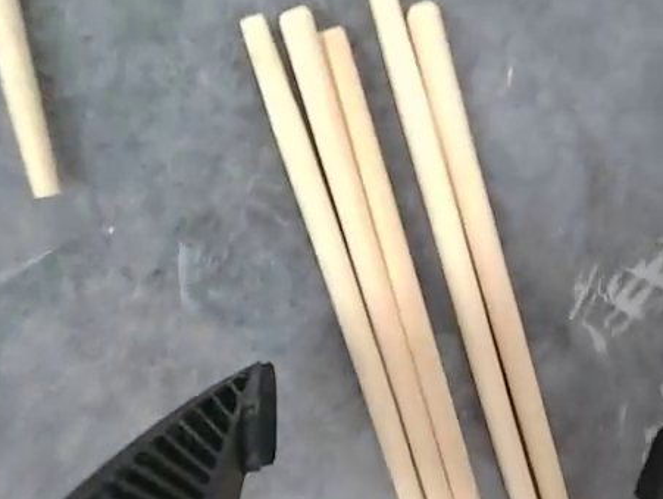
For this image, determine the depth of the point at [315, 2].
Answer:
About 12.3 centimeters from the camera.
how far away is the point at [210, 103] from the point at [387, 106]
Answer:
It comes to 3.4 centimeters.
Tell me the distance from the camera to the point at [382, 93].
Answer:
Estimated at 12.9 centimeters.
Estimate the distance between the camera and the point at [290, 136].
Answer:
It's about 12.4 centimeters away.
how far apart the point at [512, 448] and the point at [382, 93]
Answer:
About 8.3 centimeters, straight-line.
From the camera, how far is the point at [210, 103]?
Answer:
That's 12.6 centimeters.
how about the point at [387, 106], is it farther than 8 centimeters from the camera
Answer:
Yes
